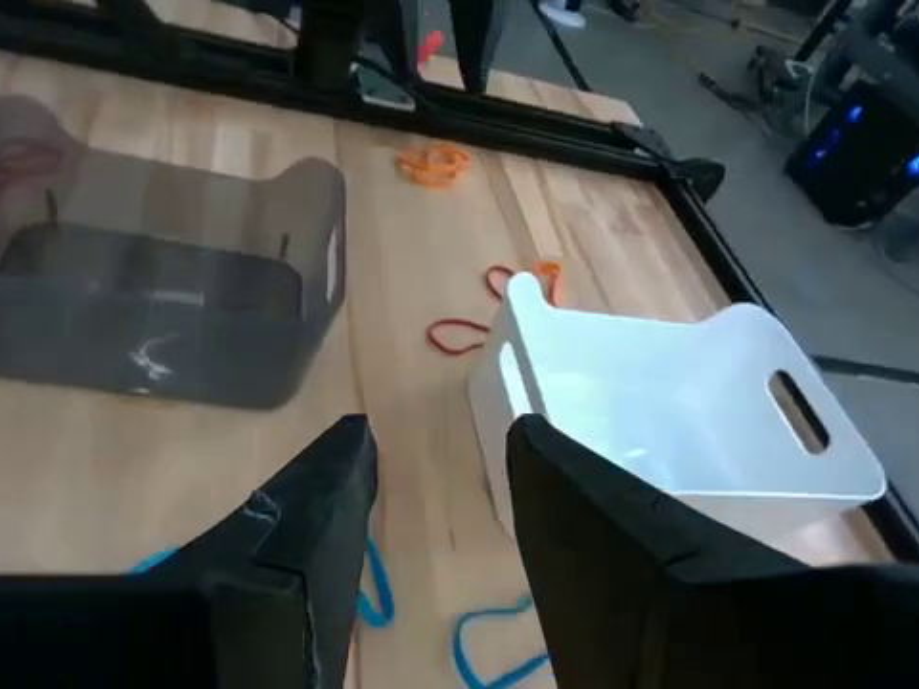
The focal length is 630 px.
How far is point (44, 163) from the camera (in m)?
0.358
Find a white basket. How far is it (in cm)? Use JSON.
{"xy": [648, 385], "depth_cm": 43.4}
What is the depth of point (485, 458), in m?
0.359
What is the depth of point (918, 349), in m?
2.386
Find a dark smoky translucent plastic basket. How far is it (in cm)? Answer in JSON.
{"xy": [123, 274], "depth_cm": 37.6}
